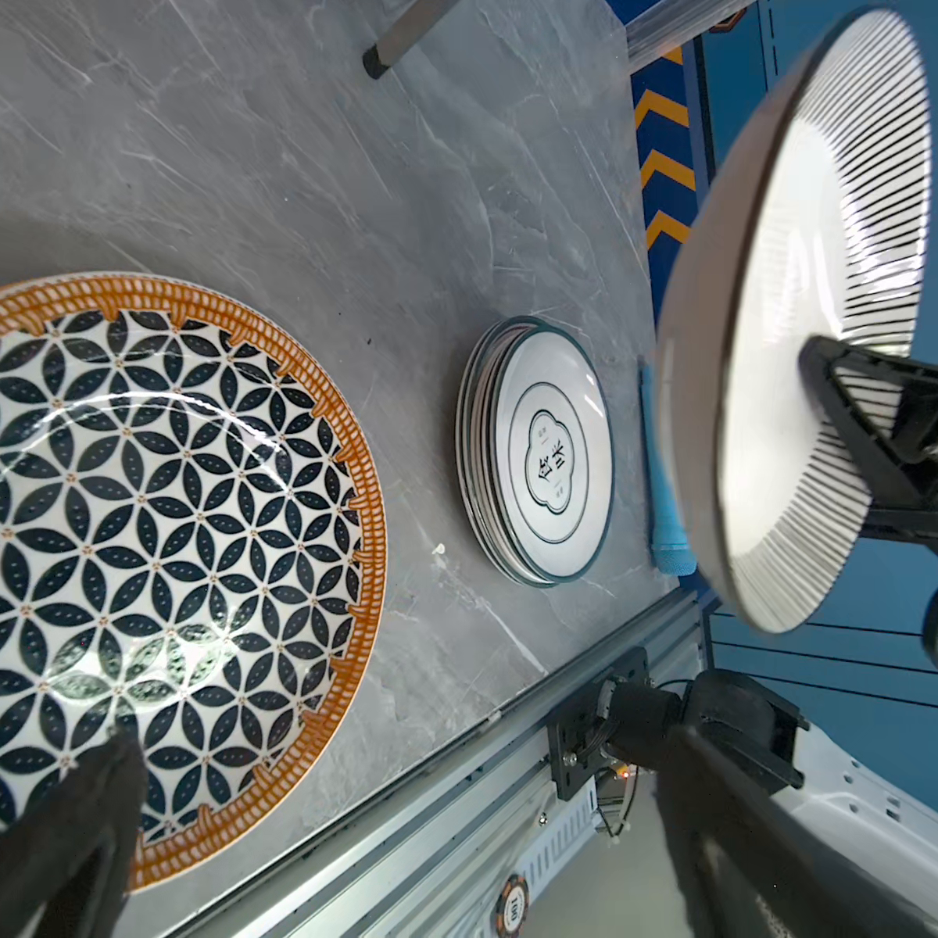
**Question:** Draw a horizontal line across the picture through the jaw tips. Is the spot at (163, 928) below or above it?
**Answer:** The spot at (163, 928) appears below the jaw tips in the picture.

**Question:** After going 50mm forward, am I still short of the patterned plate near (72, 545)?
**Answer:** yes

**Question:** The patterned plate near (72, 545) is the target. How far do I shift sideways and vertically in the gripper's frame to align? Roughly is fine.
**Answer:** Move 125mm to the left and 29mm down.

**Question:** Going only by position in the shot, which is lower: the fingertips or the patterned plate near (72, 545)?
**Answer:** The fingertips are lower in the shot.

